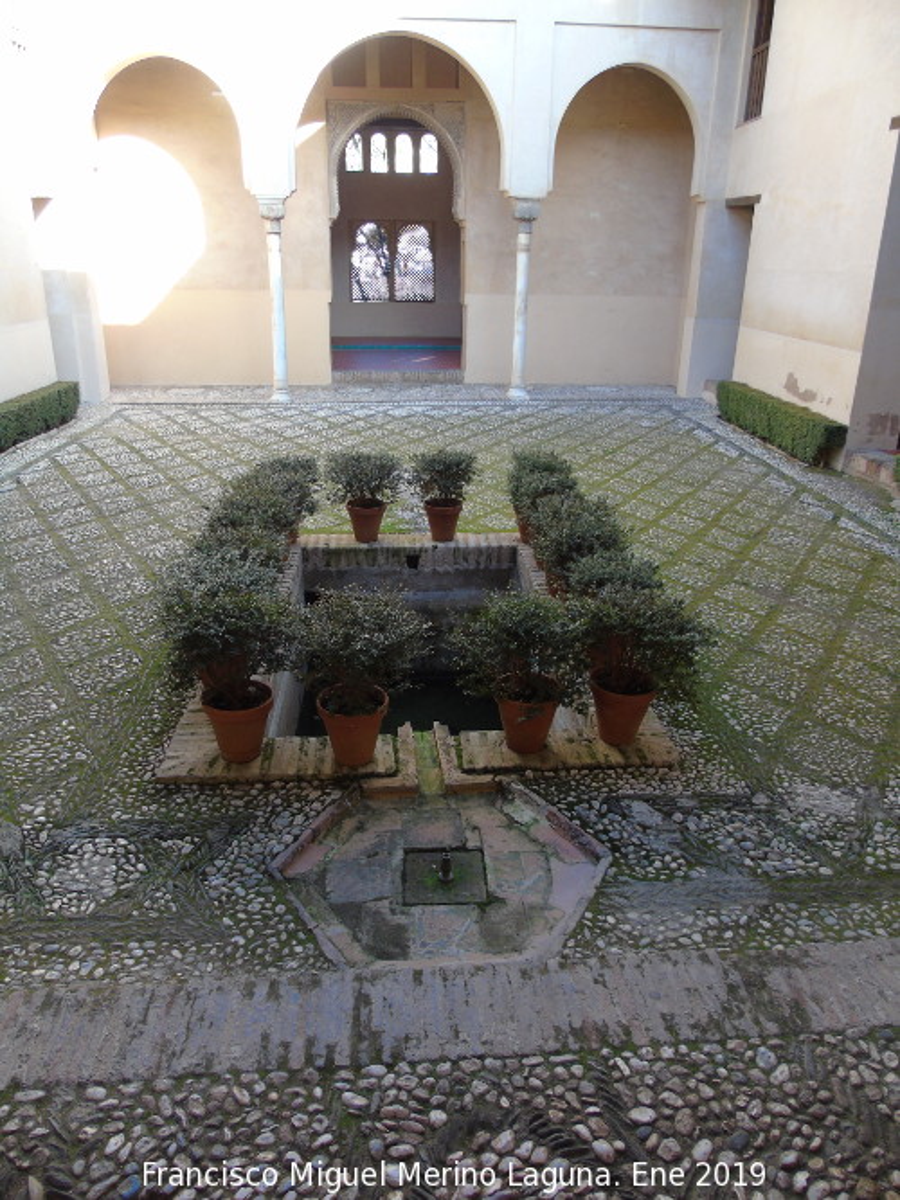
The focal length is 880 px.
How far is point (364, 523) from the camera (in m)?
6.621
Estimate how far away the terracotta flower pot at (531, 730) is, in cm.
398.4
